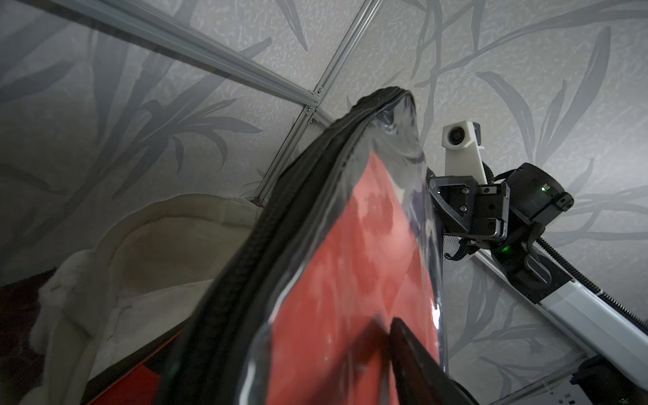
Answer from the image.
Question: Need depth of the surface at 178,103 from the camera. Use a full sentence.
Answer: From the viewpoint of this photo, the surface at 178,103 is 39.2 centimetres away.

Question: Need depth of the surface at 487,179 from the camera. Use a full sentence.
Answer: From the viewpoint of this photo, the surface at 487,179 is 30.9 centimetres away.

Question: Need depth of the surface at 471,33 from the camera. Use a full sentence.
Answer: From the viewpoint of this photo, the surface at 471,33 is 57.5 centimetres away.

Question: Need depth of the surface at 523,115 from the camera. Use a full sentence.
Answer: From the viewpoint of this photo, the surface at 523,115 is 56.7 centimetres away.

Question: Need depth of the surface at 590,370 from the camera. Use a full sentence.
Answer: From the viewpoint of this photo, the surface at 590,370 is 37.6 centimetres away.

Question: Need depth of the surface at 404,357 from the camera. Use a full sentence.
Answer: From the viewpoint of this photo, the surface at 404,357 is 7.1 centimetres away.

